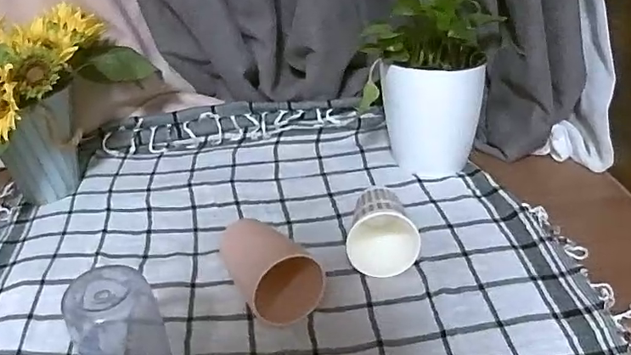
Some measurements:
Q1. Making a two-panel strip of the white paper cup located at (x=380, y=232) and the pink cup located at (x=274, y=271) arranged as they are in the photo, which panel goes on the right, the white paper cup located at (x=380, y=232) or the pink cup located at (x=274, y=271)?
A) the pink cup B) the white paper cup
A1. B

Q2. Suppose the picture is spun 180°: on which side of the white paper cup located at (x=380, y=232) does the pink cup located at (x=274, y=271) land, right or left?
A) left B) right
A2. B

